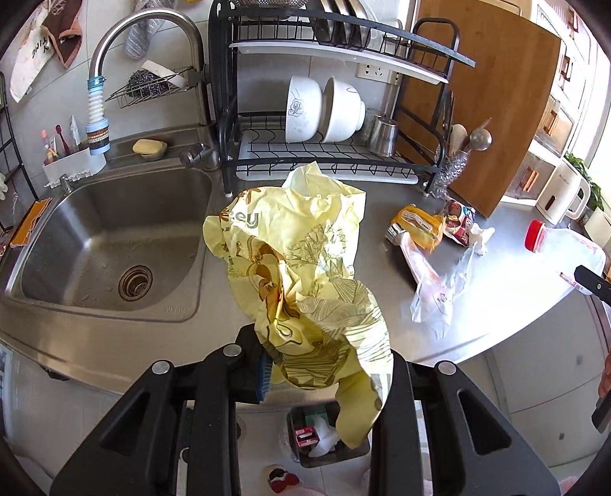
How far apart, point to point, are pixel x=294, y=105 and pixel x=320, y=366? (Unit: cm) Leave out the unit.
42.4
Quick one: pixel x=320, y=366 or pixel x=154, y=330, which is farther out from the camera?
pixel x=154, y=330
How far are pixel x=333, y=67 and pixel x=154, y=330 from each other? (Unit: cm) Leave out the unit.
63.0
what is distance of pixel x=182, y=156 to the camera
(Unit: cm) Leave out the unit.
41.7
Checking: how far is pixel x=196, y=241 from my camera right now? (Unit: cm) Leave out the unit.
61.2
Say whether pixel x=333, y=67 sits closer to the lens than pixel x=294, y=105 does. Return a boolean.
false
How far off is pixel x=239, y=175 from whoever took this picture? (Unit: cm) Leave out the unit.
39.8
